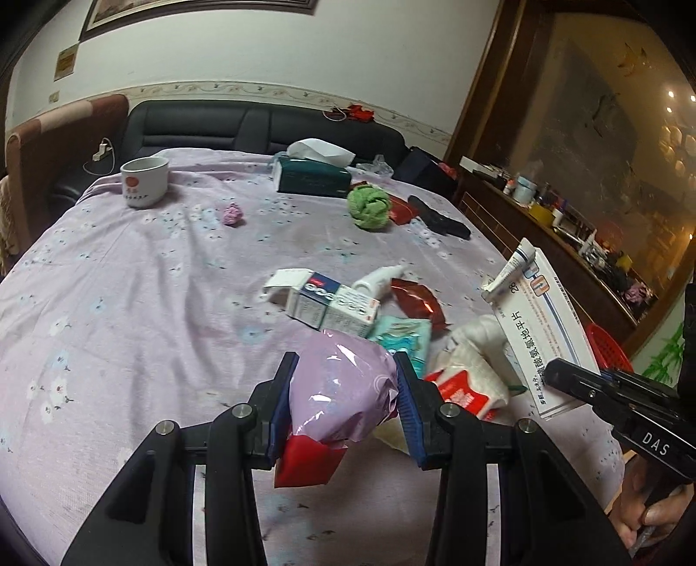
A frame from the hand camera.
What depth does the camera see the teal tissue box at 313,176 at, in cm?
47.5
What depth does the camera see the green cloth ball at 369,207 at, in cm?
42.4
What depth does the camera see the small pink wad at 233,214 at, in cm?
33.6
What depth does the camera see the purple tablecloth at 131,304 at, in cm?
19.3
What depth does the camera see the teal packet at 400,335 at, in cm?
23.7
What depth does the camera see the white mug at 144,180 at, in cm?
29.0
